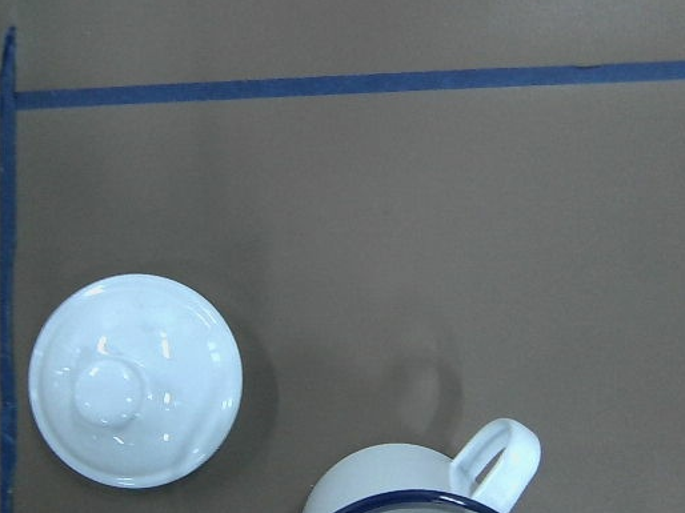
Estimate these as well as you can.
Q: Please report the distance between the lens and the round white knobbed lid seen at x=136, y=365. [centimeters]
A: The camera is 29.6 centimeters from the round white knobbed lid seen at x=136, y=365.
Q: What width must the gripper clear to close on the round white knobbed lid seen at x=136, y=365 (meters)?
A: Maybe 0.104 meters.
